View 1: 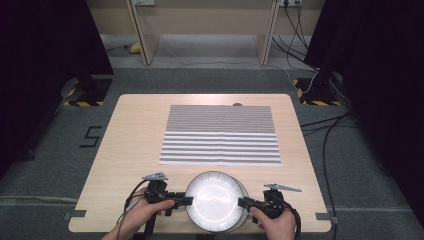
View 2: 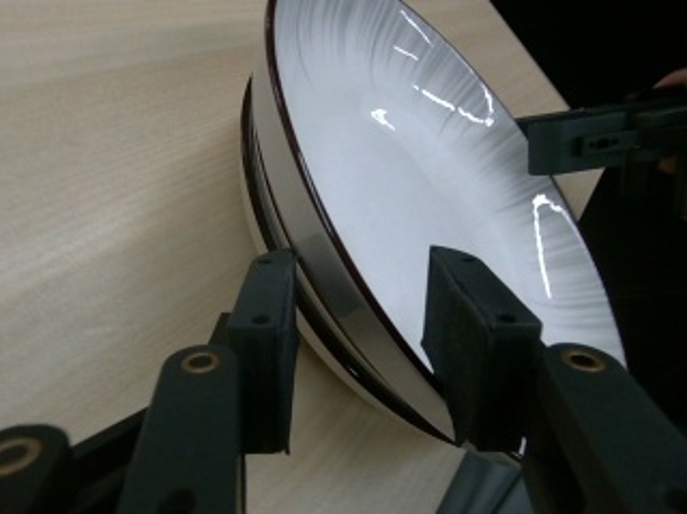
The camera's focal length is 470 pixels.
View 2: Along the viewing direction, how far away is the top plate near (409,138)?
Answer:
0.221 m
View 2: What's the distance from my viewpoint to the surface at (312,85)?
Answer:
0.183 m
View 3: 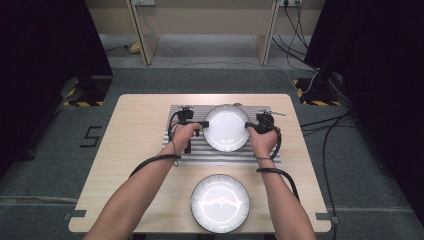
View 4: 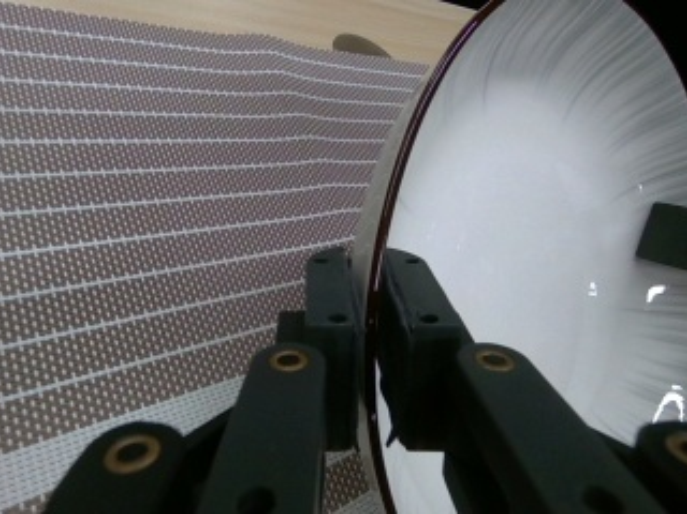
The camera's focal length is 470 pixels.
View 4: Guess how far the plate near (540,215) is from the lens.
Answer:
0.179 m
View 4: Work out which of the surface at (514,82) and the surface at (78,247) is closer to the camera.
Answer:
The surface at (78,247)
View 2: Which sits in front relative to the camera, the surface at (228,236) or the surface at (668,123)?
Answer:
The surface at (228,236)
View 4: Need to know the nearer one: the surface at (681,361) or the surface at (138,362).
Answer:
The surface at (138,362)
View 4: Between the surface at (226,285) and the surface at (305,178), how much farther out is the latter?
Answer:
0.044 m
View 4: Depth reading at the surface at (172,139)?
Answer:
0.170 m
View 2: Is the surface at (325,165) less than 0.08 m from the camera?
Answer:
No
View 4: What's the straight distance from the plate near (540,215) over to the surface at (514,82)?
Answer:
0.051 m
